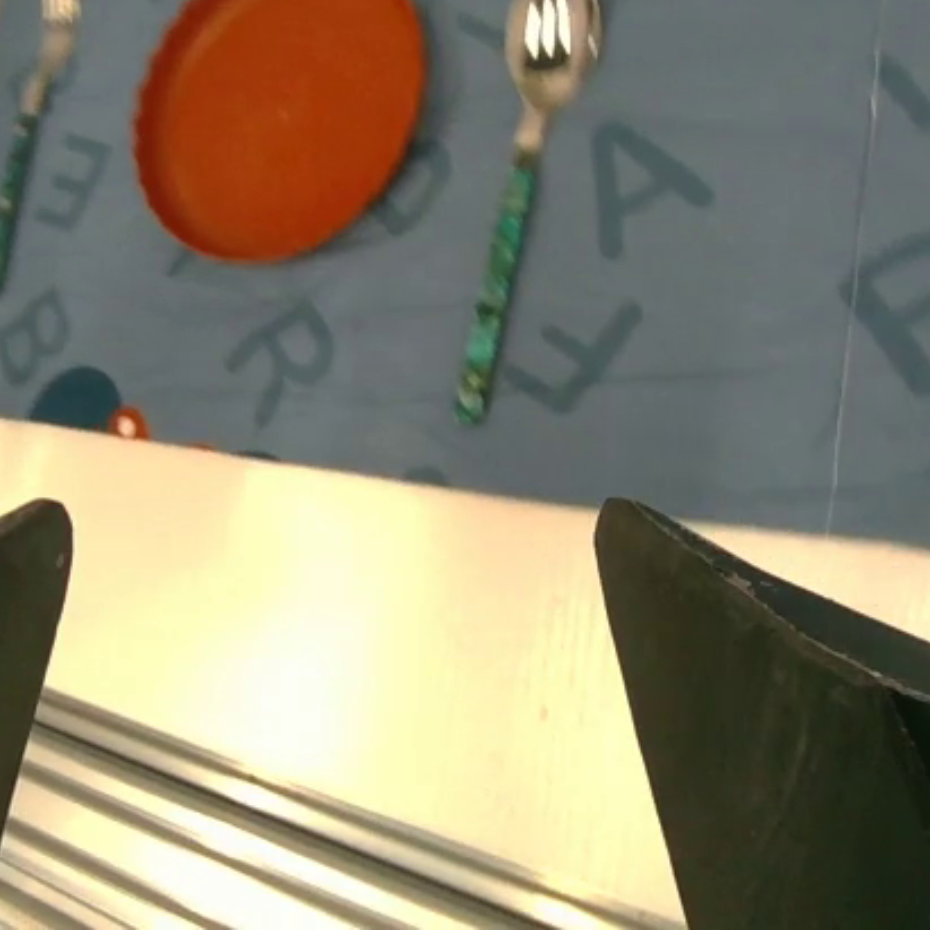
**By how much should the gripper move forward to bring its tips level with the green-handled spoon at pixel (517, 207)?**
23.9 cm.

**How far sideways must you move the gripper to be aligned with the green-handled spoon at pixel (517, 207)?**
Right by 7.8 cm.

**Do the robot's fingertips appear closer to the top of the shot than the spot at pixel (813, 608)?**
Yes.

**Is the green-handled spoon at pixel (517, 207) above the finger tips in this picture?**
Yes.

